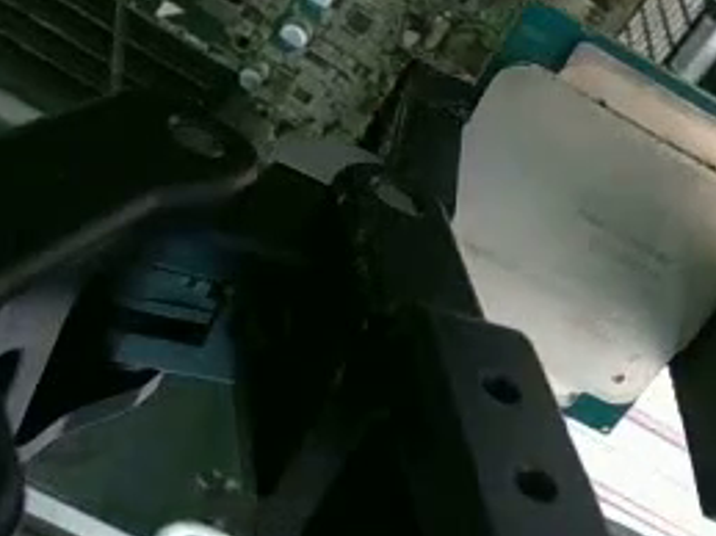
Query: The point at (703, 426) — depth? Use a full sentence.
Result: The point at (703, 426) has a depth from the camera of 14.0 cm.
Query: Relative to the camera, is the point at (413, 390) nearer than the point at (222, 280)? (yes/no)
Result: yes
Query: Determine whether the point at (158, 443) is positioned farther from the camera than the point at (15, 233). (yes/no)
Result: yes
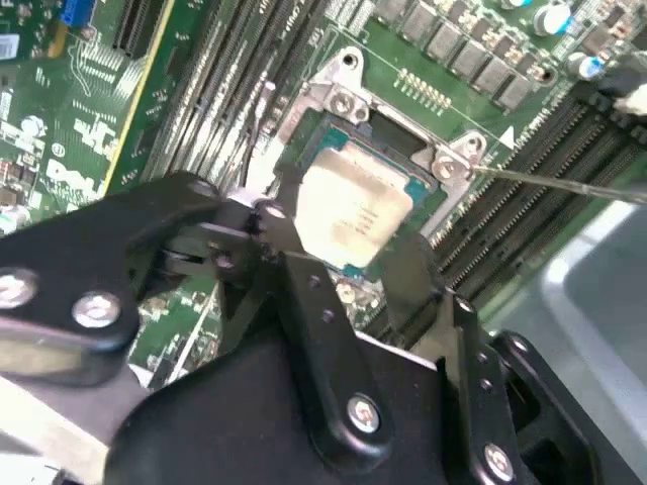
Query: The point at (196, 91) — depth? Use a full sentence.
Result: The point at (196, 91) has a depth from the camera of 14.6 cm.
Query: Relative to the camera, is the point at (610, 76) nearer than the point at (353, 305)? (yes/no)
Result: yes
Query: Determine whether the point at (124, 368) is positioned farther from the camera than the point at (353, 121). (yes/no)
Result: no
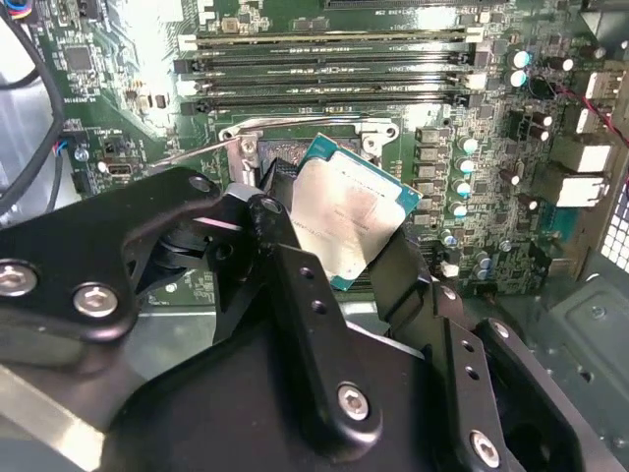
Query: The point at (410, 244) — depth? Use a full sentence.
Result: The point at (410, 244) has a depth from the camera of 14.5 cm.
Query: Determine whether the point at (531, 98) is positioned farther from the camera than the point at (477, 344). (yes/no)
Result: yes
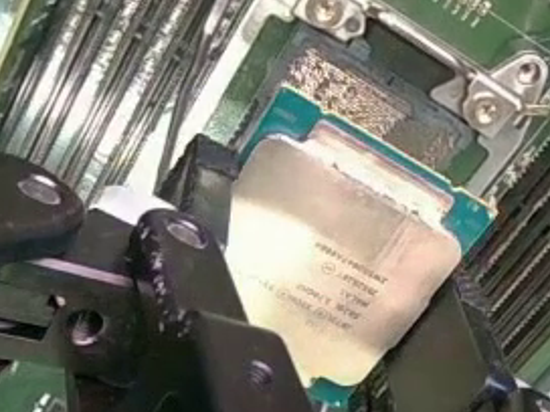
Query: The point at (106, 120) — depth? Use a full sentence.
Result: The point at (106, 120) has a depth from the camera of 20.8 cm.
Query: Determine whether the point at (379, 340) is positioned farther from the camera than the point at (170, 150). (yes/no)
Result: no
